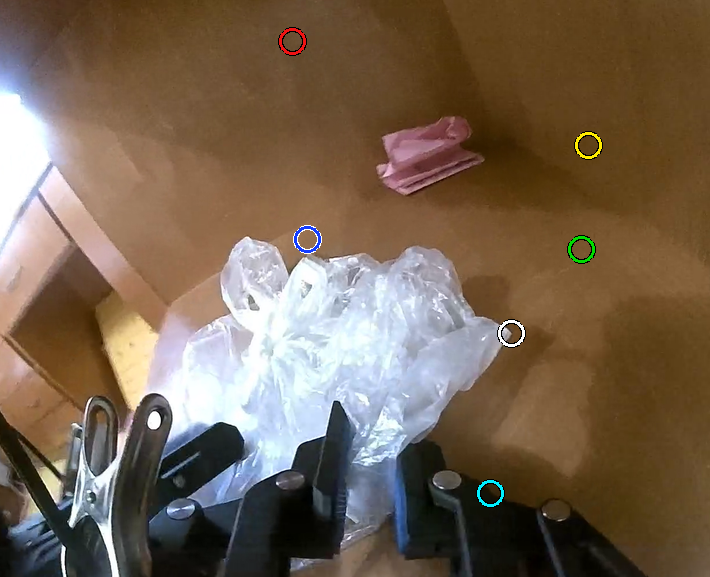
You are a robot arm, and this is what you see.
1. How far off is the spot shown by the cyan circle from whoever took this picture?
2.8 inches
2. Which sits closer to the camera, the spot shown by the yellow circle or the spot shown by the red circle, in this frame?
The spot shown by the yellow circle
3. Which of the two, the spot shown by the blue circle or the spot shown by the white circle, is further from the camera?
The spot shown by the blue circle
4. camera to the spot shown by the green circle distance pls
5.8 inches
